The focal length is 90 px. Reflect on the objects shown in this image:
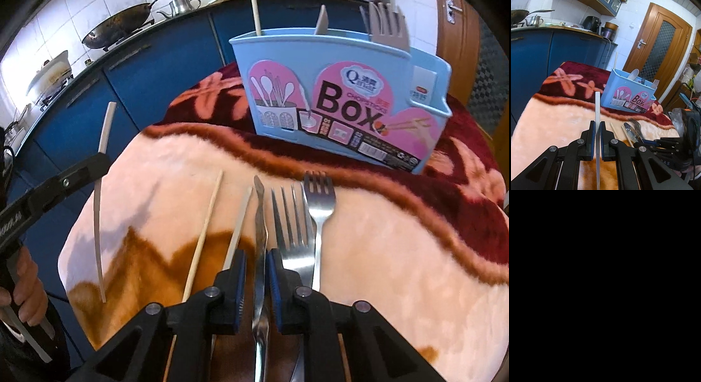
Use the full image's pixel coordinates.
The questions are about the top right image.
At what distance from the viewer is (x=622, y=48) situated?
1430 mm

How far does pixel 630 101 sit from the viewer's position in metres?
0.271

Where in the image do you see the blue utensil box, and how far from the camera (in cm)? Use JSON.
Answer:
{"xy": [628, 93], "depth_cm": 25.2}

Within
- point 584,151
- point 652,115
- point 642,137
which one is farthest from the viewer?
point 652,115

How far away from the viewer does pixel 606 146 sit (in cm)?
7.5

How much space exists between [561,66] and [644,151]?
0.439 m

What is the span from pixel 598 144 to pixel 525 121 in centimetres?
16.3

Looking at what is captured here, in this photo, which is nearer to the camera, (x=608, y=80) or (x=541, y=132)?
(x=541, y=132)

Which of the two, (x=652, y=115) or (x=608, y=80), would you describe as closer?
(x=608, y=80)

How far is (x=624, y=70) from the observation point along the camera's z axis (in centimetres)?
149.9

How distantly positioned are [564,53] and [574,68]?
35.3 centimetres

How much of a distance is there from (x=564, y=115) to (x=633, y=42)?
1.576 m

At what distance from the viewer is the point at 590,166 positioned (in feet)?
0.401

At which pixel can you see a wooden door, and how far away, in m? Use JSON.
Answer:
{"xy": [663, 48], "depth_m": 1.102}

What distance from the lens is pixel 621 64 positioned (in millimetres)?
1560

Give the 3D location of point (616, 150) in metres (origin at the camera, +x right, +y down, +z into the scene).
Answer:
(0.010, 0.049, 0.069)

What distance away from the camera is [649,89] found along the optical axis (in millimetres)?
254

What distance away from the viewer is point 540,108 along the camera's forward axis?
17.3cm

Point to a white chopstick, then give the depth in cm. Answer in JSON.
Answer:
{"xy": [597, 108], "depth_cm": 11.7}

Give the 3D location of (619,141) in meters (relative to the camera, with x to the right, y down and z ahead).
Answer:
(0.013, 0.045, 0.079)
